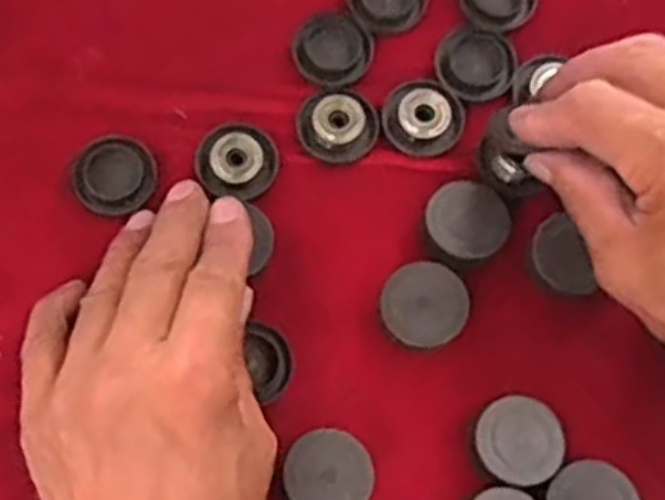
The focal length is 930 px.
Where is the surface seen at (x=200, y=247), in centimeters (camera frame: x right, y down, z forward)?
(-4.8, -0.1, 33.7)

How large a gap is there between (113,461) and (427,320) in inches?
5.14

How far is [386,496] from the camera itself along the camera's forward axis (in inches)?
13.71

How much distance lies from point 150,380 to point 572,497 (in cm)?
16.3

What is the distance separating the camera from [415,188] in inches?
15.18

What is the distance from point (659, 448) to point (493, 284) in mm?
87

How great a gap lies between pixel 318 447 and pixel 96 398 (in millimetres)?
87

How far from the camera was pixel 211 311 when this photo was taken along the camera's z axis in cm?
30.6

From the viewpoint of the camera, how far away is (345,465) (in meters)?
0.337

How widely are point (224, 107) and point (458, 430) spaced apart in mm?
161

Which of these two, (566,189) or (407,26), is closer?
(566,189)

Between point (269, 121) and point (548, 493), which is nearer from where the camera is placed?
point (548, 493)

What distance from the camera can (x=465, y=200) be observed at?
0.370 metres

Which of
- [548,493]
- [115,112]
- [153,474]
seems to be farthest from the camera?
[115,112]

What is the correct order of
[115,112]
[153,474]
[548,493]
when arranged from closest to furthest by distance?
[153,474], [548,493], [115,112]

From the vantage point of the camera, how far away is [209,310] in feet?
1.006

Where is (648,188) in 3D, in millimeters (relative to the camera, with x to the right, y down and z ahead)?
(98, -19, 300)

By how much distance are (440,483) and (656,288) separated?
0.350 ft

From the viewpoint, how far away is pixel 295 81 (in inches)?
15.42

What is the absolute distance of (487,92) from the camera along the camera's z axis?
1.310 feet

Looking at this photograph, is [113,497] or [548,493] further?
[548,493]

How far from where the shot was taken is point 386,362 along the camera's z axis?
0.364 m

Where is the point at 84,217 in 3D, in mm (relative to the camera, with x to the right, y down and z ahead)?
(-101, -13, 373)
